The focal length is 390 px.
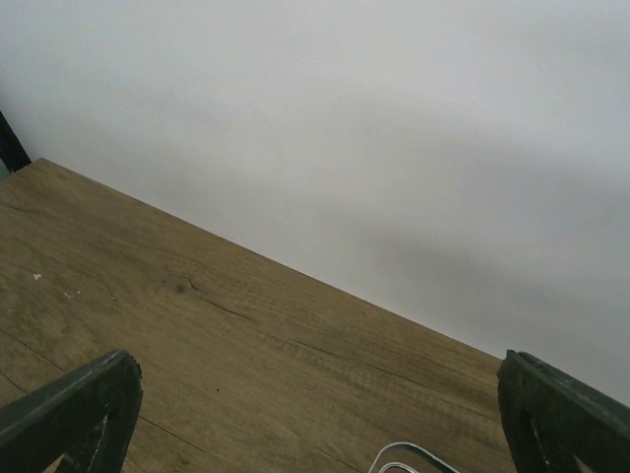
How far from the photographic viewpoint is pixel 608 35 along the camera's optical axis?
20.2 cm

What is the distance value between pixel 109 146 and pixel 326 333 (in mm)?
379

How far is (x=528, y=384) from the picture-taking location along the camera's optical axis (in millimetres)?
81

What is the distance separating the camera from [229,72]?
1.103 feet

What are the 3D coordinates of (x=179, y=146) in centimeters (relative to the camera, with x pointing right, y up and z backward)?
(-15.4, 10.4, -44.1)

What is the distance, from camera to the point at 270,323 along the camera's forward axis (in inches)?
17.16

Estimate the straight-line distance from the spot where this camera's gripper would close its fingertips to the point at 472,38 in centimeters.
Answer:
22.8

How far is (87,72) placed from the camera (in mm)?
431

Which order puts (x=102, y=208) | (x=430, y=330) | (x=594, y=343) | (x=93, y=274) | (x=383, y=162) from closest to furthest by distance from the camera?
(x=383, y=162) → (x=594, y=343) → (x=430, y=330) → (x=93, y=274) → (x=102, y=208)

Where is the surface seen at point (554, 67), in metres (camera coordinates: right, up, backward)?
(0.141, 0.099, -0.222)

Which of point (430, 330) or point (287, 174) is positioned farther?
point (430, 330)

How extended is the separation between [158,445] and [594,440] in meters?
0.37

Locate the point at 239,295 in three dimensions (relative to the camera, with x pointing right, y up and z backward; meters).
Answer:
(-0.088, -0.070, -0.461)

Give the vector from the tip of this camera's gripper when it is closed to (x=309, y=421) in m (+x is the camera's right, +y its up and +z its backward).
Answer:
(-0.005, -0.142, -0.269)

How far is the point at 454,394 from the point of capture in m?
0.39

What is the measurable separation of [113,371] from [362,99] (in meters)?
0.26

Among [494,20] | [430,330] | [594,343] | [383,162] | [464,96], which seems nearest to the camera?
[494,20]

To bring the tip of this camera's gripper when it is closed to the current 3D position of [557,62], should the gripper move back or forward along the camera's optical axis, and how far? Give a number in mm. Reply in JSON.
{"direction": "forward", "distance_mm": 125}

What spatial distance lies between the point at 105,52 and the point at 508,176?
404 millimetres

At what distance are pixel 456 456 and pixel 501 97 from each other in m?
0.31

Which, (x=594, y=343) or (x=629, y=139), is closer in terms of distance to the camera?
(x=629, y=139)

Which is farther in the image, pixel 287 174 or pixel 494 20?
pixel 287 174

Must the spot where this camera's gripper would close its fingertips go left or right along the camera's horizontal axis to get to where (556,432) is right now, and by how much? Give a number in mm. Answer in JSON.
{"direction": "right", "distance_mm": 45}

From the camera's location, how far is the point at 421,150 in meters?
0.30

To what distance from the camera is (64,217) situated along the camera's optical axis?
0.54 m

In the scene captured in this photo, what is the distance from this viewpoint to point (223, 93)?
356mm

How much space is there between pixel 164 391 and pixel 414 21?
0.38m
